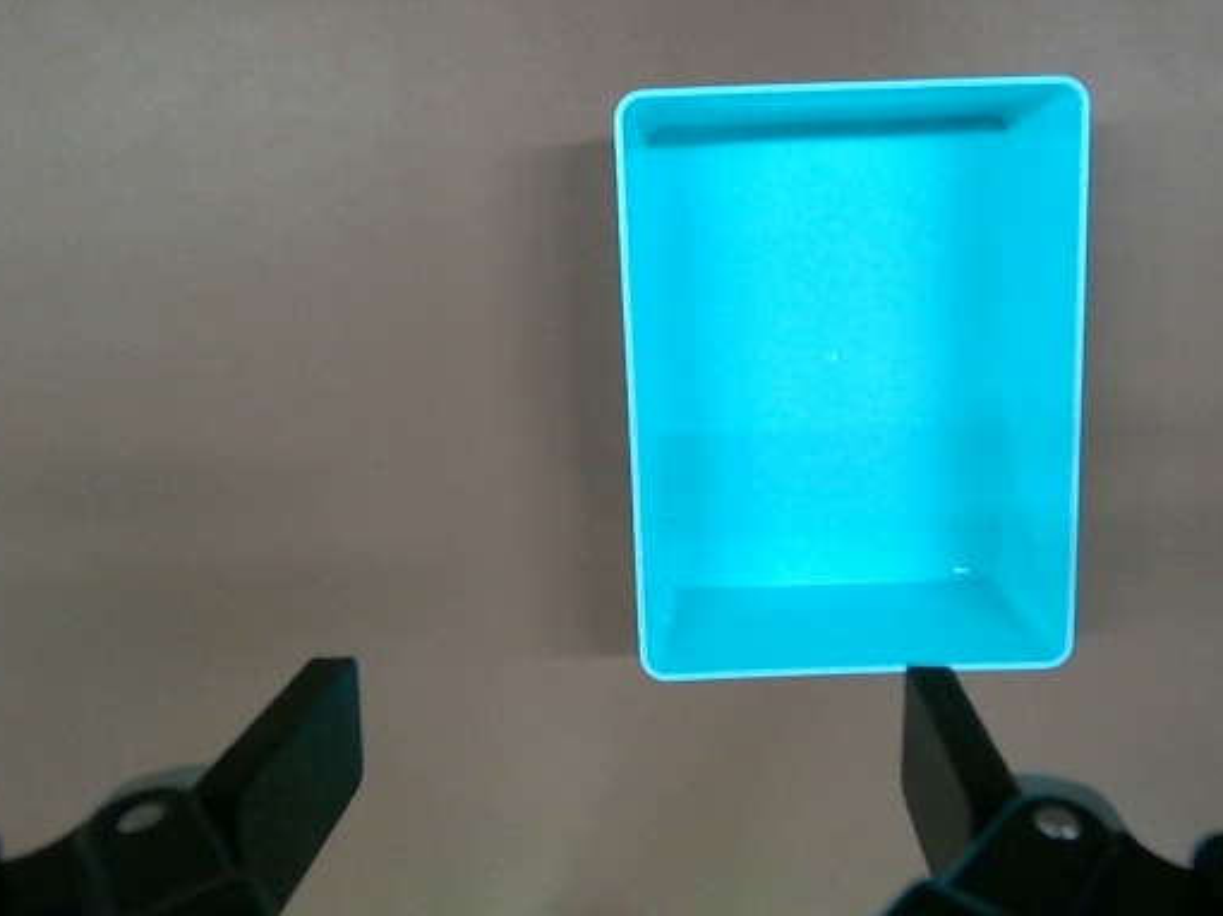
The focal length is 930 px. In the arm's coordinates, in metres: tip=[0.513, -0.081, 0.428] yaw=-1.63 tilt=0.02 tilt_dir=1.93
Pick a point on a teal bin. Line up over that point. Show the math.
Teal bin: pixel (852, 257)
Going straight down, the gripper lands at: (691, 356)
Gap right in the picture ≈ 0.101 m
Gap up in the picture ≈ 0.060 m
Picture right, in the arm's axes = (cos(yaw), sin(yaw)) = (cos(-1.63), sin(-1.63)) = (-0.059, -0.998)
Picture up, in the arm's axes = (-sin(yaw), cos(yaw)) = (0.998, -0.059)
Move = gap right × picture right + gap up × picture up = 0.101 × (-0.059, -0.998) + 0.060 × (0.998, -0.059) = (0.054, -0.104) m
Target = tip + move = (0.513, -0.081) + (0.054, -0.104) = (0.567, -0.185) m
Length of the move = √(0.054² + (-0.104)²) = 0.117 m
Lined up before the move (within 0.02 m)? 0.117 ≥ 0.02, so no
